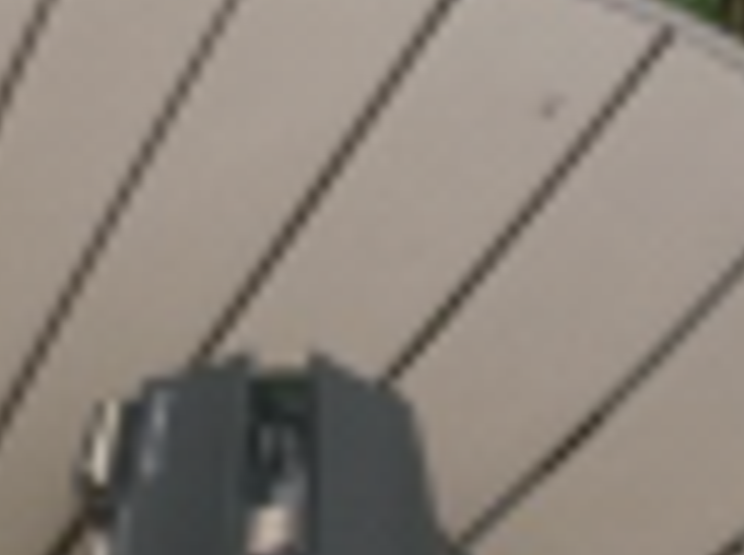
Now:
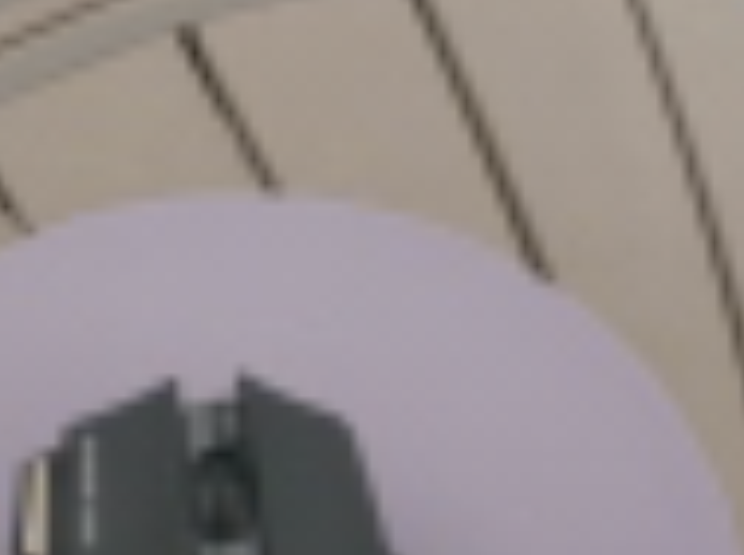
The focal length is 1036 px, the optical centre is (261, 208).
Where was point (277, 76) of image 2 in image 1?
out of view
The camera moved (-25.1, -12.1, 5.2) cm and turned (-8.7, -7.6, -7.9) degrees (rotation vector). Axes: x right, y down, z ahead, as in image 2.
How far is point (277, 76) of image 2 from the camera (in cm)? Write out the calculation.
Match in image 1: out of view, so can't triangulate
Estimated depth ≈ 30.7 cm
